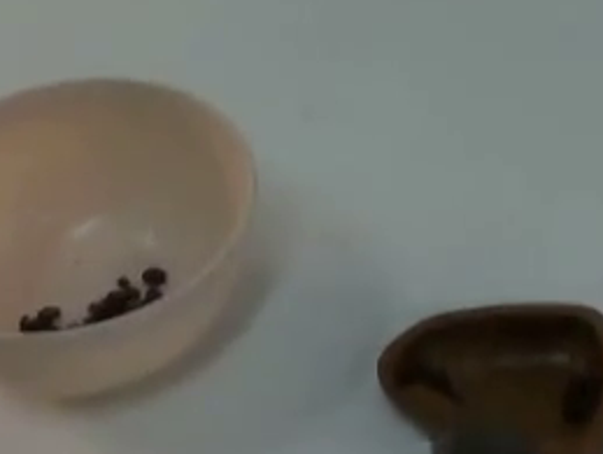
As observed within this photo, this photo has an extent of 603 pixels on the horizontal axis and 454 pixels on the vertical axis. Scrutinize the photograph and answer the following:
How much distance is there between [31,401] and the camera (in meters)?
0.578

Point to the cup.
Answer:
(522, 376)

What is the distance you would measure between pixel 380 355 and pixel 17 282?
0.163 meters

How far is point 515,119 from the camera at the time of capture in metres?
0.677

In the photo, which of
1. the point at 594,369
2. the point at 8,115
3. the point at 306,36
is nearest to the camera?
the point at 594,369

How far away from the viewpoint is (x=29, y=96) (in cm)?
60.4

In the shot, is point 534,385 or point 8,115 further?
point 8,115

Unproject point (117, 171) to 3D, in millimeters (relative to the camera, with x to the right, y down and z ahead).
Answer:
(-80, -25, 623)

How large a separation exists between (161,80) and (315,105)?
8.3 cm

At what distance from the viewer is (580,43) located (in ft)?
2.346

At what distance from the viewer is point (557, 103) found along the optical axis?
2.239ft

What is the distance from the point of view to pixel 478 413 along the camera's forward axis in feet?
1.792

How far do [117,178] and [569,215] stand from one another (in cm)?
20.0

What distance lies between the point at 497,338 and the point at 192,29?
0.912 feet

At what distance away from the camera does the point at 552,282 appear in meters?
0.599

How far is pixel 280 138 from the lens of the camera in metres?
0.679

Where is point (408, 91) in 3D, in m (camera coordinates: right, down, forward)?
(0.053, -0.067, 0.697)

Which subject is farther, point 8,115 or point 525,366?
point 8,115
